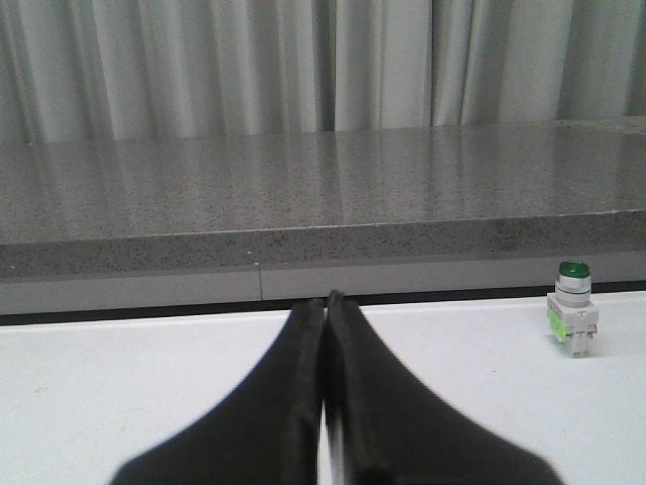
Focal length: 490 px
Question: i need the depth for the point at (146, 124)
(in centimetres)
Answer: ~113 centimetres.

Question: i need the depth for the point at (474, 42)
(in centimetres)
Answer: ~104 centimetres.

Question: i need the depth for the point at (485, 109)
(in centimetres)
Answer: ~112 centimetres.

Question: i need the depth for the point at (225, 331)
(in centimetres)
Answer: ~51 centimetres.

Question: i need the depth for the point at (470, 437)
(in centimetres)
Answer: ~7 centimetres.

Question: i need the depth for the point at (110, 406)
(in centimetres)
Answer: ~41 centimetres.

